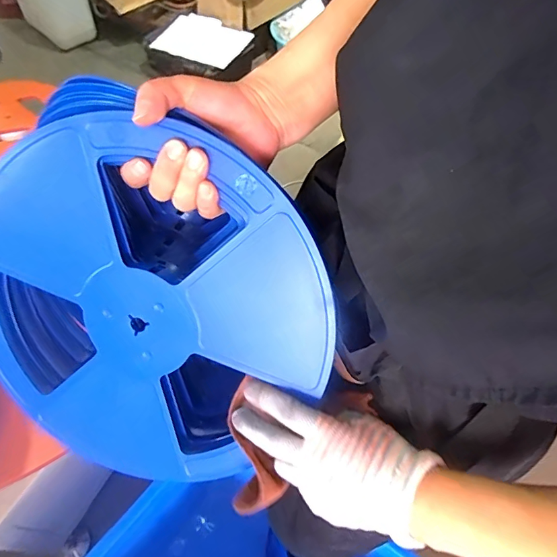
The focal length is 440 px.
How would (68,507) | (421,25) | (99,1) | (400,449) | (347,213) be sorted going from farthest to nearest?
(99,1) → (68,507) → (400,449) → (347,213) → (421,25)

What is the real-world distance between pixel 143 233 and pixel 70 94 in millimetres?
124

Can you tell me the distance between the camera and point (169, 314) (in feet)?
1.167

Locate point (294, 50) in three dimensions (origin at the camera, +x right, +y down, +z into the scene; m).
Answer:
(0.013, -0.175, 0.348)

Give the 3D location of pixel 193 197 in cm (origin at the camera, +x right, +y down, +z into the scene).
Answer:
(-6.3, -5.9, 32.8)

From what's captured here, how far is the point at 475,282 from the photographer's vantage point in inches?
7.76

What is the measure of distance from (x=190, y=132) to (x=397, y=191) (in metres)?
0.157

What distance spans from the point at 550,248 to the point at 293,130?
22.9cm

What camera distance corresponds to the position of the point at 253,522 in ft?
3.359

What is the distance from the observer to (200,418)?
18.00 inches

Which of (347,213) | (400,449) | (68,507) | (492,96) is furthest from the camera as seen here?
(68,507)

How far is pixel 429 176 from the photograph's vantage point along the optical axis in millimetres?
226

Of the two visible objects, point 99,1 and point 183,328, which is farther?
point 99,1

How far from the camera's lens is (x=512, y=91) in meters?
0.187

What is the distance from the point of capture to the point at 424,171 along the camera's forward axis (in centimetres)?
22.9

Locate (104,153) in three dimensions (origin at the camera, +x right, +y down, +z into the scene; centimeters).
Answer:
(-12.9, -9.2, 33.2)

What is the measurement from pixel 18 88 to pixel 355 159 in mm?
1120

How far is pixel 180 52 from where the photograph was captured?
75.49 inches

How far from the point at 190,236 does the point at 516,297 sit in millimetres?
304

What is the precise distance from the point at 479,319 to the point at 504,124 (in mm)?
85

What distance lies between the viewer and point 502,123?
0.193 meters

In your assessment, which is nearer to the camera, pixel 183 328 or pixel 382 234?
pixel 382 234

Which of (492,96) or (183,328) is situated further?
(183,328)
